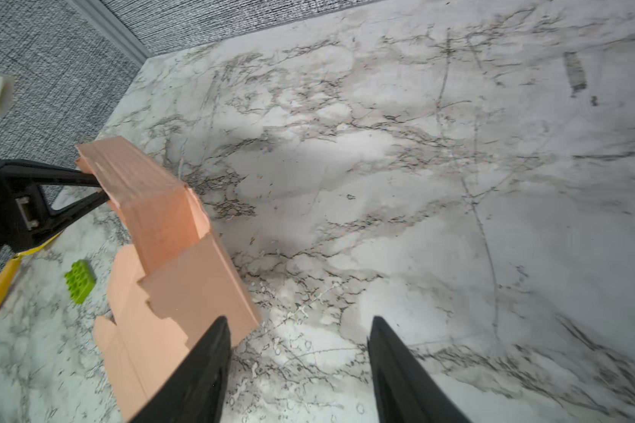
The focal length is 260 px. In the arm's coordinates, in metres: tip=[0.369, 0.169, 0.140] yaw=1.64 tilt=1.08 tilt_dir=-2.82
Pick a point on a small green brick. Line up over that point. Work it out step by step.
Small green brick: at (79, 278)
Going straight down, the gripper lands at: (370, 343)
Error right in the image ≈ -0.407 m
Error up in the image ≈ 0.086 m
Image right, in the arm's axes = (cos(yaw), sin(yaw)) = (cos(1.64), sin(1.64)) = (-0.069, 0.998)
Image up, in the arm's axes = (-sin(yaw), cos(yaw)) = (-0.998, -0.069)
Move = error right × image right + error up × image up = -0.407 × (-0.069, 0.998) + 0.086 × (-0.998, -0.069) = (-0.058, -0.412) m
Target = tip + move = (0.369, 0.169) + (-0.058, -0.412) = (0.311, -0.243) m
Distance to move = √((-0.058)² + (-0.412)²) = 0.416 m
Lined up to begin with (within 0.02 m)? 0.416 ≥ 0.02, so no
